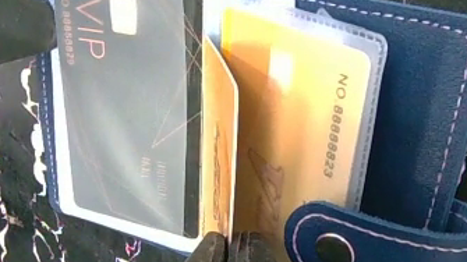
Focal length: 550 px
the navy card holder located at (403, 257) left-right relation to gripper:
right
